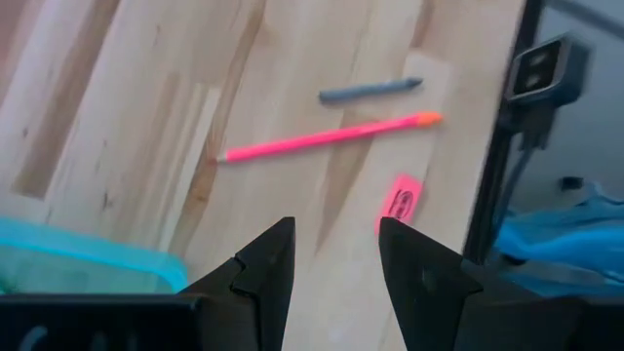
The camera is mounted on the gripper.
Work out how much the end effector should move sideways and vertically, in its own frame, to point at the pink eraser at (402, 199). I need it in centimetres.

It's 6.0 centimetres right and 4.8 centimetres down in the gripper's frame.

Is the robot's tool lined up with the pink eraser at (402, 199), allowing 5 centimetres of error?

no

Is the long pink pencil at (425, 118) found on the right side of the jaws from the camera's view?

yes

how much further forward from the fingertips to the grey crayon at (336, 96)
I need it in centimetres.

Roughly 16.2 centimetres ahead of the tips.

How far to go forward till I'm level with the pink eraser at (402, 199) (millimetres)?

The pink eraser at (402, 199) is 137 millimetres ahead.

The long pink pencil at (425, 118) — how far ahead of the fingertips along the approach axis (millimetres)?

Approximately 166 millimetres.

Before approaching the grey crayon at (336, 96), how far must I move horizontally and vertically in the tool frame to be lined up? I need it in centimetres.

The alignment correction needed for the grey crayon at (336, 96) in the gripper's frame is 0.7 centimetres right and 3.1 centimetres up.

